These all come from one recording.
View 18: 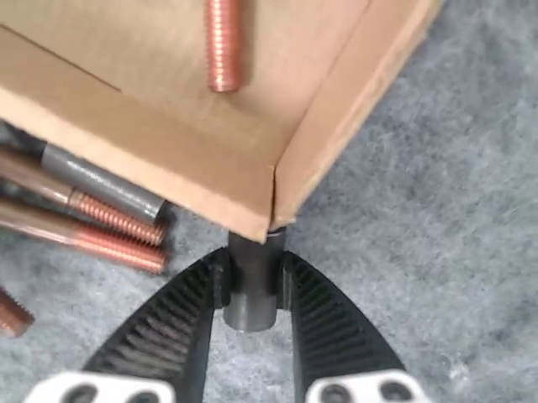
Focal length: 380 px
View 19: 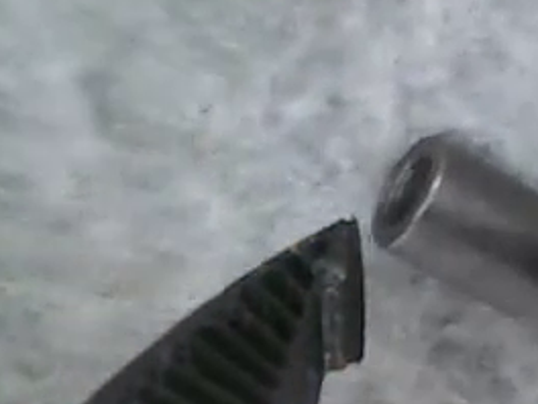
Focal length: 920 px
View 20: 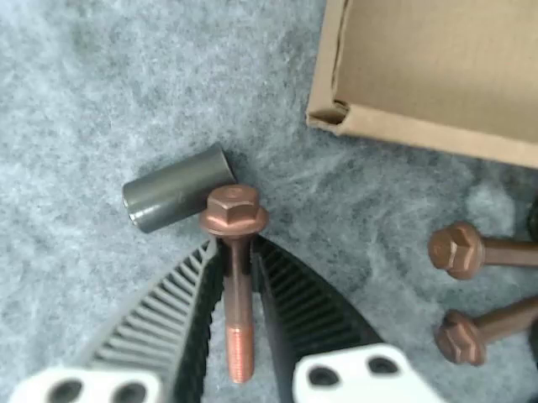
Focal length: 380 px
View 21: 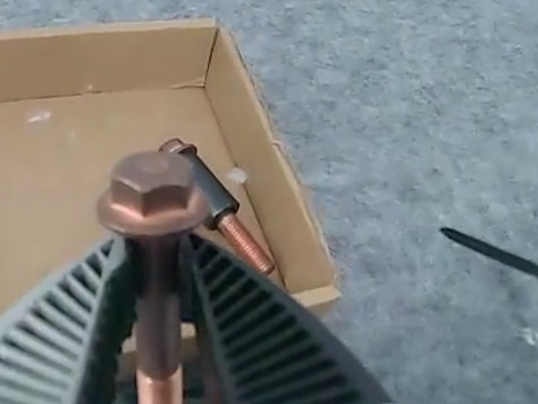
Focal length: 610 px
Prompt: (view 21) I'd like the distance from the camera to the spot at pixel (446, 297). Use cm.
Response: Roughly 24.8 cm

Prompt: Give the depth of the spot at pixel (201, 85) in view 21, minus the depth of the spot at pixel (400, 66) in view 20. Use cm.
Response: 16.8 cm

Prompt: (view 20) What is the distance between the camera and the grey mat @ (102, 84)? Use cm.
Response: Roughly 12.4 cm

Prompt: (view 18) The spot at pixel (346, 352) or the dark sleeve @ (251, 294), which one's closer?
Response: The spot at pixel (346, 352)

